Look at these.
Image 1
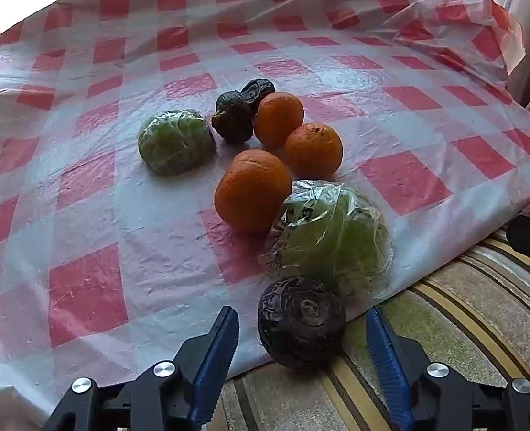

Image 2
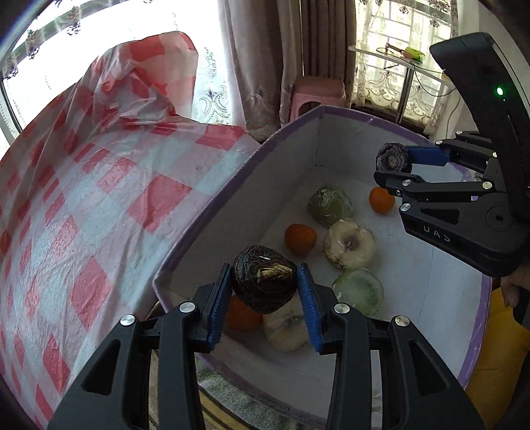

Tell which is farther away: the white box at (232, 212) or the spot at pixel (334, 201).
The spot at pixel (334, 201).
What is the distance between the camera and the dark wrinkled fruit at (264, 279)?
10.5 cm.
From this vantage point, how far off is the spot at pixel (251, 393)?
8.1 cm.
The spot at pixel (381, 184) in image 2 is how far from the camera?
15.7 cm.
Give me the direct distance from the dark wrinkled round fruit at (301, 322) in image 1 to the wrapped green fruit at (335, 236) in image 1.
4.1 cm.
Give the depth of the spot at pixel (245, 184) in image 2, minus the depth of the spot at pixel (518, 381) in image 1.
14.1 cm.
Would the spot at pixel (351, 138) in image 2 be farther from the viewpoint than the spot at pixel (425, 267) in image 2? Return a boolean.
True
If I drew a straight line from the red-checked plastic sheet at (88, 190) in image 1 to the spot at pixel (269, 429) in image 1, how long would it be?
20.6 cm.
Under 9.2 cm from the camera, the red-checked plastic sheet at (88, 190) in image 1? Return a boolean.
False
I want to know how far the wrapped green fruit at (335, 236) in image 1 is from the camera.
12.7 cm.
